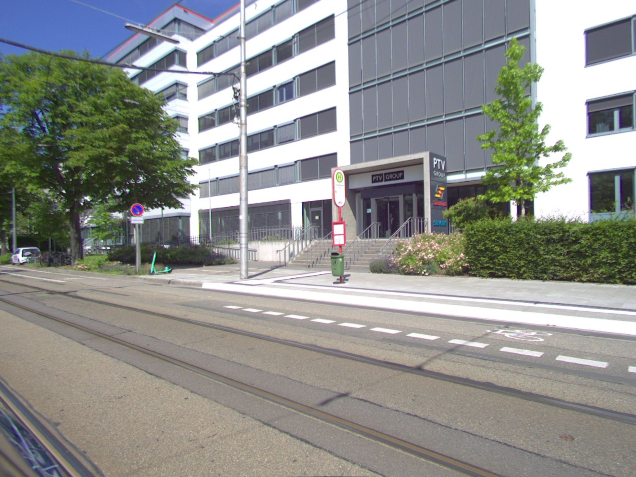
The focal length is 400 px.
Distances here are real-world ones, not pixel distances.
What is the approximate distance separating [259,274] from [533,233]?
10.8 meters

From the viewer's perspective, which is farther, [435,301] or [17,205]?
[17,205]

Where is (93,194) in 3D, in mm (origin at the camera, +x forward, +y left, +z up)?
(25371, 14064, 2698)

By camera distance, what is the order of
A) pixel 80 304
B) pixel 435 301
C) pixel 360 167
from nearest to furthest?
pixel 435 301
pixel 80 304
pixel 360 167

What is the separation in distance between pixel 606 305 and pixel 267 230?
67.2 feet

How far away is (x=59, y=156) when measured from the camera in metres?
23.6

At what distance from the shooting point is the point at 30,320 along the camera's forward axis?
8.16 m

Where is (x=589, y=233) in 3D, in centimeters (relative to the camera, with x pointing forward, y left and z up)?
(1061, -744, 12)

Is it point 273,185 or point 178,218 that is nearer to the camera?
point 273,185

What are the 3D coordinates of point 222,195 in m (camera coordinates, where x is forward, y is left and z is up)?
(36.42, 8.67, 3.82)

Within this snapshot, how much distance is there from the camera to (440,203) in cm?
2025

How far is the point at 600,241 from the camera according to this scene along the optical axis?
10429 mm

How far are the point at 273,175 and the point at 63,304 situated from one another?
22308 millimetres

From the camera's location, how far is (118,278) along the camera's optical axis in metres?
19.6

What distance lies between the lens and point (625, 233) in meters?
10.1

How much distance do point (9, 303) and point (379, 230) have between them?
17.2 meters

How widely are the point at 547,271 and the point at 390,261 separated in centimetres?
528

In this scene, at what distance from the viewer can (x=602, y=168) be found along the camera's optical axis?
16.8 metres

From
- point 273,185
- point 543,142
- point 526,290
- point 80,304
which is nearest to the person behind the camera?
point 526,290

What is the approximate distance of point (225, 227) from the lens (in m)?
41.2

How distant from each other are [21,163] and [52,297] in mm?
17445

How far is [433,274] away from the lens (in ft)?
45.3
